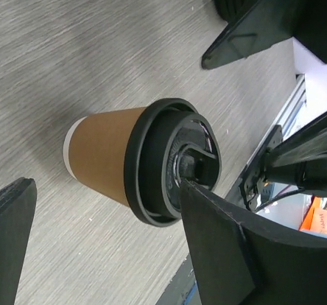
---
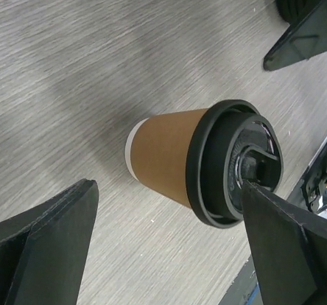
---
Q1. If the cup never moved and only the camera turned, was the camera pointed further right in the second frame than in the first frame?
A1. no

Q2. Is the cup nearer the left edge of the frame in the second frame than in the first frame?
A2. no

